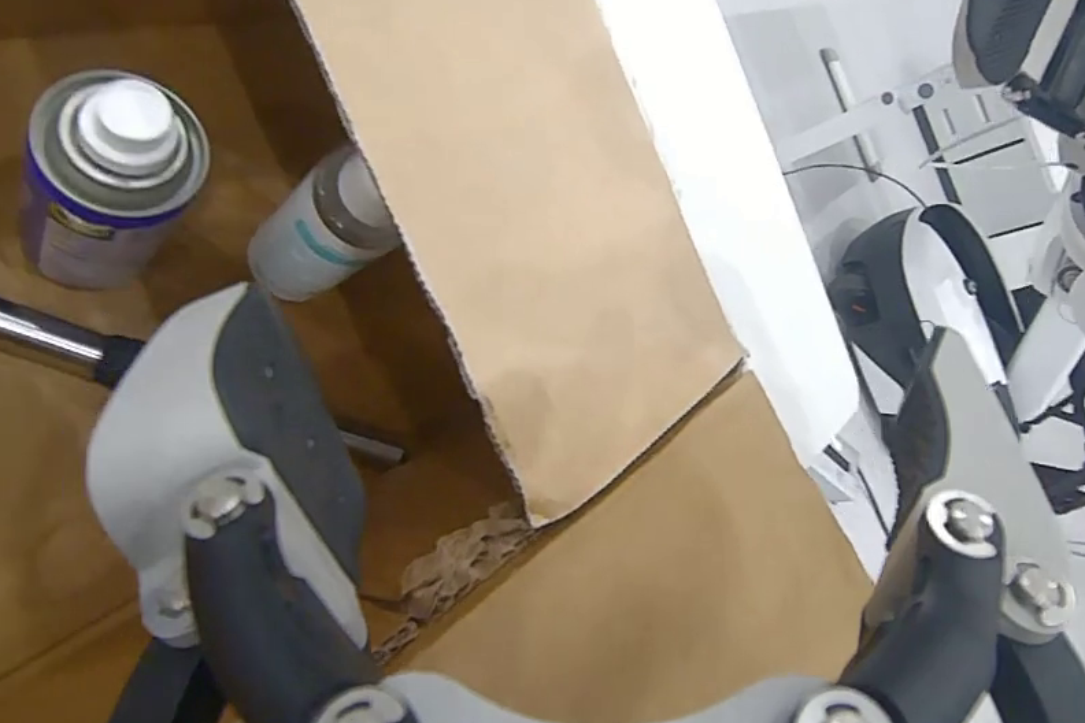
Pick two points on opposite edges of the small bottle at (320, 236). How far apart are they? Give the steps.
Real size: about 3.6 cm
Edges: (293, 192), (346, 277)
Apparent size = sqrt((346 - 293)^2 + (277 - 192)^2) = 100 px
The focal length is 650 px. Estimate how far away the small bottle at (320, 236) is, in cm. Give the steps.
Depth = focal length * real size / apparent size = 650 * 3.6 / 100 = 23.4 cm
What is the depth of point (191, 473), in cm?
8.4
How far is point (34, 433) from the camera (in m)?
0.22
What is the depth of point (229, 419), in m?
0.09
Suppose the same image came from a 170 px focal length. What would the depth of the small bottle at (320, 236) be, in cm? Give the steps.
Depth = focal length * real size / apparent size = 170 * 3.6 / 100 = 6.1 cm
